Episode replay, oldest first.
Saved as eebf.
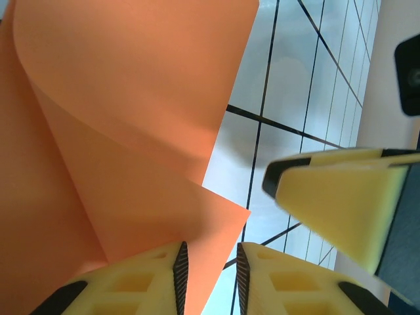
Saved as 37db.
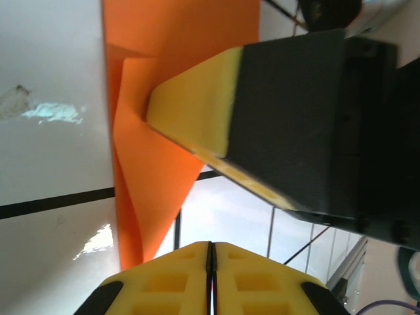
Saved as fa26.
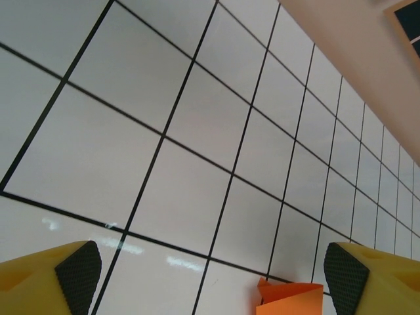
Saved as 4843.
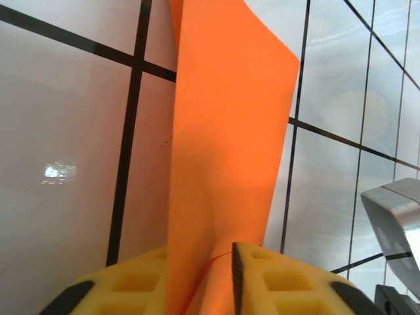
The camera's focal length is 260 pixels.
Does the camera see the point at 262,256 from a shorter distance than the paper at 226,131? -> Yes.
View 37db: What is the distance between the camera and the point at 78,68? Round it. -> 0.08 m.
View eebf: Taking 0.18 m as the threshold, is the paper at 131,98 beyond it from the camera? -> No.
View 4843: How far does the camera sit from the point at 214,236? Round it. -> 0.10 m.
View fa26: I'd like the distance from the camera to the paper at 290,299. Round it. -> 0.31 m.
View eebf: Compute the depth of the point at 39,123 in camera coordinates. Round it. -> 0.07 m.
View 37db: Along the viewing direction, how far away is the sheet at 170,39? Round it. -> 0.11 m.
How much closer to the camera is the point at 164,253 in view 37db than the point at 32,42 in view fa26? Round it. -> 0.08 m.
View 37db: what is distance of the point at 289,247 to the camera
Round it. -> 0.24 m.
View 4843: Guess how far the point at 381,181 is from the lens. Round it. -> 0.26 m.
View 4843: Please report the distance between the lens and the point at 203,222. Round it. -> 0.09 m.
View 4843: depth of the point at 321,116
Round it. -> 0.17 m.
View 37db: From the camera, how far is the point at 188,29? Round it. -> 0.11 m.
